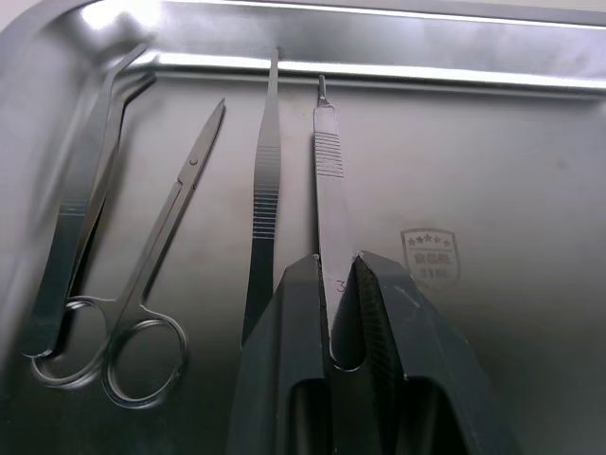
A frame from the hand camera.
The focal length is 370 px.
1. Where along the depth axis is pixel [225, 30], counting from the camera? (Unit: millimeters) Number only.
143
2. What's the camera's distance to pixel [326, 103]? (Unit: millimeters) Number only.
140
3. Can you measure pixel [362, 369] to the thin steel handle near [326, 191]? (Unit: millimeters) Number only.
54
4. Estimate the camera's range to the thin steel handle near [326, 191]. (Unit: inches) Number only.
5
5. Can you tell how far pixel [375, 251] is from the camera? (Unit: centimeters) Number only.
11
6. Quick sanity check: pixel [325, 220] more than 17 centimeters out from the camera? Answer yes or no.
no
